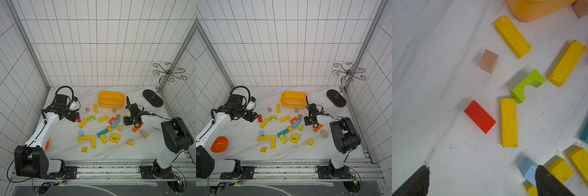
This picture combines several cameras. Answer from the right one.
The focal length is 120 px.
Give the horizontal offset in the image from the fingertips to the red block @ <480, 116>. I need it in centimetres.
0.3 cm right

Report the distance the red block @ <480, 116> lies ahead of the fingertips along the gripper's heading. I need it in centimetres.
12.6 cm

